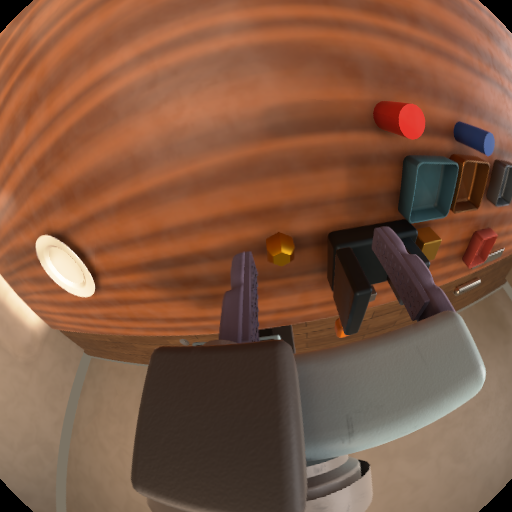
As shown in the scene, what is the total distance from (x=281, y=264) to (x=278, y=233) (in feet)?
0.136

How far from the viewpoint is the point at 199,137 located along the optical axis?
19.0 centimetres

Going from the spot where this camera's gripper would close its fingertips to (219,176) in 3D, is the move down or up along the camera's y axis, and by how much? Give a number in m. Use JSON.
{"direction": "up", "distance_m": 0.095}

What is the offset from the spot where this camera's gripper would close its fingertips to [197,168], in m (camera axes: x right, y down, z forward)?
(-0.067, -0.103, 0.095)

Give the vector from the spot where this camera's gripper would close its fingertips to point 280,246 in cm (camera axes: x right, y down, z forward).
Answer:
(3.1, -1.5, 13.7)

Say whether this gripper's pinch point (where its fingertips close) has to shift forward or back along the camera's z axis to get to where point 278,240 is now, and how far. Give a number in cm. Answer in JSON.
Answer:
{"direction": "forward", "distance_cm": 14.2}

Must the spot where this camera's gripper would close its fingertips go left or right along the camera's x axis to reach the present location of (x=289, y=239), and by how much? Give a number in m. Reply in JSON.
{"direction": "right", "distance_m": 0.045}

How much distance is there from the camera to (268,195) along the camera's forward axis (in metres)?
0.239

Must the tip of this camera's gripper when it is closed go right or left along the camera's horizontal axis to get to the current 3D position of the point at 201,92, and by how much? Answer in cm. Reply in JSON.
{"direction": "left", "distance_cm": 5.5}

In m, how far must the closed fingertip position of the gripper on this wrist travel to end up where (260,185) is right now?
0.140

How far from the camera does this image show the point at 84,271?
30.2 centimetres

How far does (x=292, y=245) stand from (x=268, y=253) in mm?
33

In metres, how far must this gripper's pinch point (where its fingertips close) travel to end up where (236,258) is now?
0.013

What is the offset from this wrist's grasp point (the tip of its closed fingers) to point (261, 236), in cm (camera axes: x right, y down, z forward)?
(0.8, -2.9, 16.0)

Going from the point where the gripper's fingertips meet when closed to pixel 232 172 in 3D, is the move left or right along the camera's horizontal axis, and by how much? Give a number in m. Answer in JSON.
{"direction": "left", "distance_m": 0.026}

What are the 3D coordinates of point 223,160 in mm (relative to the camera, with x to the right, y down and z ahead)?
(-36, -106, 209)

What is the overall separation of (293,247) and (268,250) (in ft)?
0.107

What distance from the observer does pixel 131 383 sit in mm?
2799

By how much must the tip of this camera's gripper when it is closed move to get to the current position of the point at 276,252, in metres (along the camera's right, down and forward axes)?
(0.026, -0.007, 0.138)

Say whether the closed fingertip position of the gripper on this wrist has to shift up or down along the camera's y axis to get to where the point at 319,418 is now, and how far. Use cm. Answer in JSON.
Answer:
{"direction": "down", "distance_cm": 3.6}
